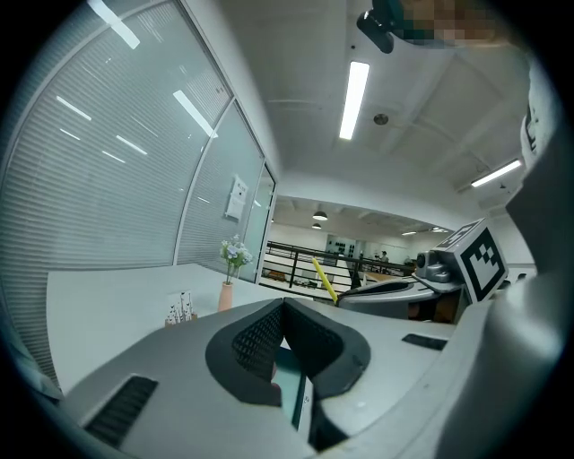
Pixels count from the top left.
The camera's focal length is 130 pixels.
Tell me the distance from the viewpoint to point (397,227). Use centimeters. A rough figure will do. 438 cm
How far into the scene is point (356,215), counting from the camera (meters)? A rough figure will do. 4.58 m
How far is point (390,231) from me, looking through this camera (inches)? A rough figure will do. 173 in
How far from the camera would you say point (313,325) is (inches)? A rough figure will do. 3 in
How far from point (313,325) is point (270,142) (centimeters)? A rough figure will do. 270 cm
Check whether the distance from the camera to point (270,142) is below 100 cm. No
